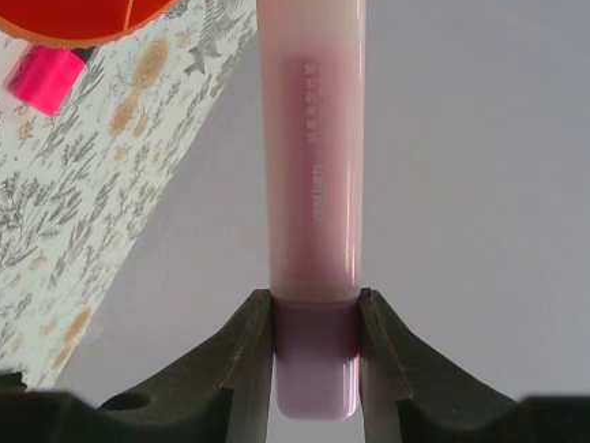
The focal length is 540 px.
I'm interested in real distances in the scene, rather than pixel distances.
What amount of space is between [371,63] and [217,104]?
0.574ft

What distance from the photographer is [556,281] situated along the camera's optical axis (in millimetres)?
574

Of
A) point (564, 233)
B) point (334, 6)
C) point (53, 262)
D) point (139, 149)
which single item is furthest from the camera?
point (564, 233)

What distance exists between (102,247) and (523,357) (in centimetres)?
45.4

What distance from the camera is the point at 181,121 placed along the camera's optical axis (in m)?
0.50

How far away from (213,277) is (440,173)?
27.7 centimetres

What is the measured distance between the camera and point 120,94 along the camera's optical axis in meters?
0.36

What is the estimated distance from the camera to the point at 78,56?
26.6 centimetres

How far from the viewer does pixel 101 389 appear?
2.023 ft

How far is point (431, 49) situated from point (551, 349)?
1.168ft

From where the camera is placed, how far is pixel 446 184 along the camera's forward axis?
58.2 centimetres

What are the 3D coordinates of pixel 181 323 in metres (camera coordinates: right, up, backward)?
(-0.127, -0.115, -0.607)

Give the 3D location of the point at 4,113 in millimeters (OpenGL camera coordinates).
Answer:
(-140, 52, -265)

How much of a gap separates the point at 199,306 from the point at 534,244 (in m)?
0.38

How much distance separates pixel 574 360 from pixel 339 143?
56.9cm

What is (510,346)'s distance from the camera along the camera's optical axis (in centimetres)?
57.9

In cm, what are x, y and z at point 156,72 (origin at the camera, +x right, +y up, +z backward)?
(-10.0, 10.7, -39.4)

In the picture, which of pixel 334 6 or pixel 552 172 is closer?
pixel 334 6

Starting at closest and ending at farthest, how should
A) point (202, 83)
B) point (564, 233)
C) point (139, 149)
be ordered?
point (139, 149)
point (202, 83)
point (564, 233)

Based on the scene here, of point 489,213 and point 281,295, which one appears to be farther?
point 489,213

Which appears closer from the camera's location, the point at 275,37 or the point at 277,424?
the point at 275,37

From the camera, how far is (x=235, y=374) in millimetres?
86

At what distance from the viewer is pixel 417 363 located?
8.9cm
